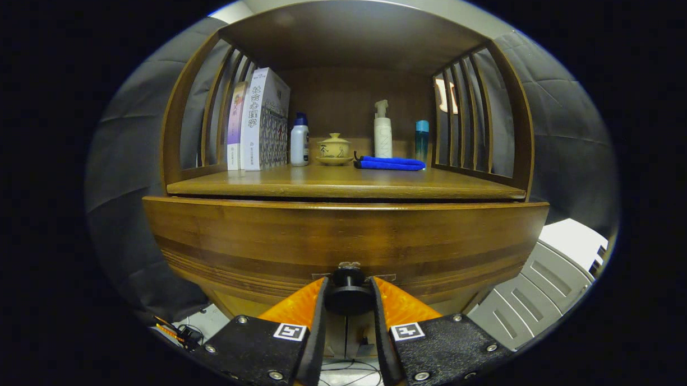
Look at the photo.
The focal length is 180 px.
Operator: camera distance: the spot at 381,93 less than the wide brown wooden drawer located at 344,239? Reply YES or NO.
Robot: NO
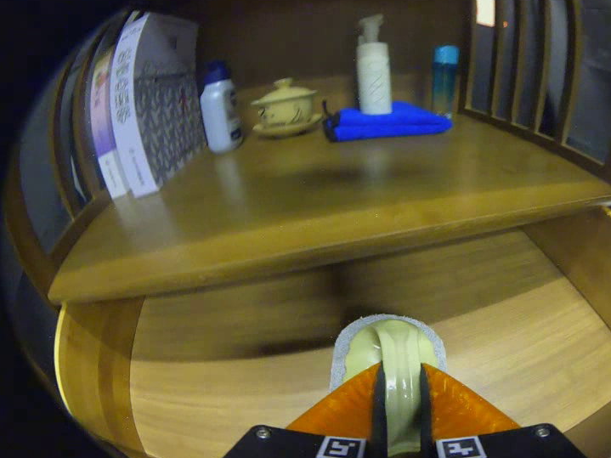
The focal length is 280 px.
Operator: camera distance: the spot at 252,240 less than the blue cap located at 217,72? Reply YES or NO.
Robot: YES
